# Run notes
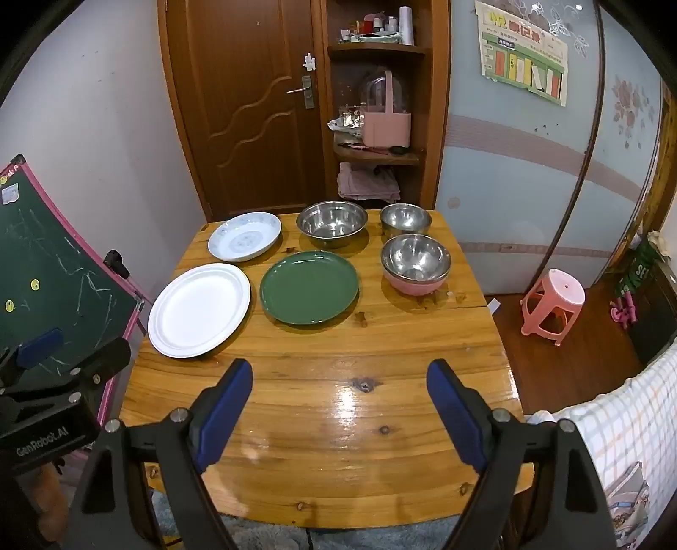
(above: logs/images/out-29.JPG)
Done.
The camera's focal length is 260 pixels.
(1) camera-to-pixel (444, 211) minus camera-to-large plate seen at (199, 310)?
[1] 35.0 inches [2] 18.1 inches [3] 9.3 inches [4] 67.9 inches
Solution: 2
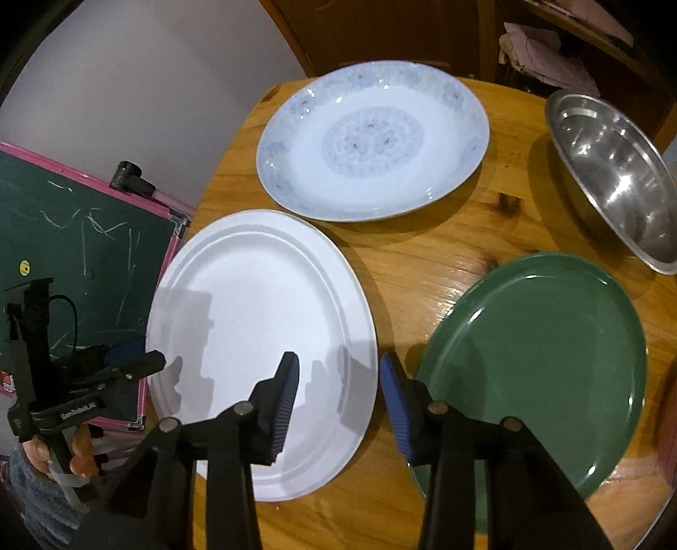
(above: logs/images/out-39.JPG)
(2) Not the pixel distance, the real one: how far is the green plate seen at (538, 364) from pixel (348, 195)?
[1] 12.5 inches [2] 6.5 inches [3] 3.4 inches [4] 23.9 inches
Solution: 2
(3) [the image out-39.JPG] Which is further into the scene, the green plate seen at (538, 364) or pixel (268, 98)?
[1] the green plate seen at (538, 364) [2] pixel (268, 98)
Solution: 2
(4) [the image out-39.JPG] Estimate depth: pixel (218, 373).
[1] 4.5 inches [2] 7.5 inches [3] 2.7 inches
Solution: 2
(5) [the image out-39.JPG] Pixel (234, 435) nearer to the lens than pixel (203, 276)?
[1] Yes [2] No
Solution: 1
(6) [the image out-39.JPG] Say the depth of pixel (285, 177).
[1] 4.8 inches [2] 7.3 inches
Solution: 2
